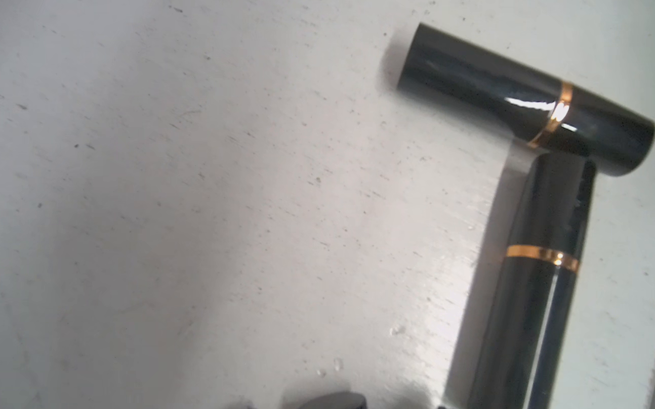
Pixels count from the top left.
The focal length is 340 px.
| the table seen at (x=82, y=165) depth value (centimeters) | 11 |
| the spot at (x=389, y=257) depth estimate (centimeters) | 11 |
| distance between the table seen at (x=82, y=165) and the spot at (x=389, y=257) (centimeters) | 10 |
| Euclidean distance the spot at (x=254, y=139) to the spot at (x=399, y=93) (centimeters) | 5 |
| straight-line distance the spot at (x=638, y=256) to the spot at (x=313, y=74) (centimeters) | 13 |
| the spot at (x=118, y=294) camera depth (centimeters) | 10 |
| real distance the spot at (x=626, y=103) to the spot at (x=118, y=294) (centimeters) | 18 |
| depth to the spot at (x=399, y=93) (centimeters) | 12 |
